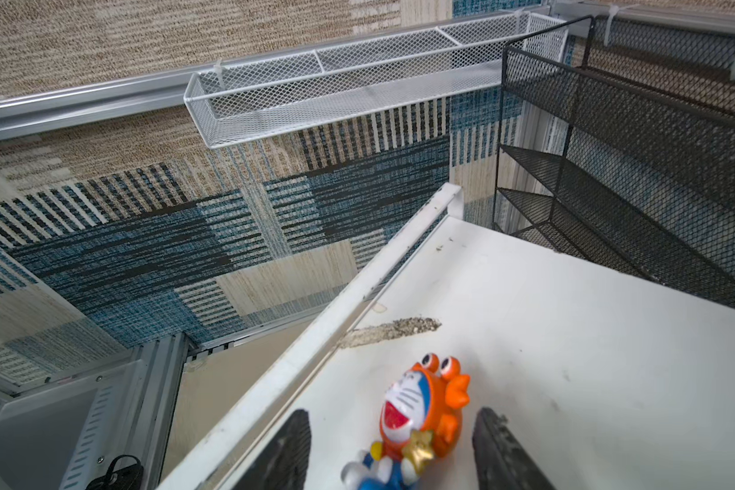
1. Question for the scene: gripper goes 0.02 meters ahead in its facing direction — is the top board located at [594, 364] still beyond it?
Yes
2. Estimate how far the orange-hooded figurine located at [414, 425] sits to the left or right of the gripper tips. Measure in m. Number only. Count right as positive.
0.008
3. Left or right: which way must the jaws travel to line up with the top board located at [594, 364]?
right
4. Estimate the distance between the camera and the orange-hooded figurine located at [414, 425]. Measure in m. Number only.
0.093
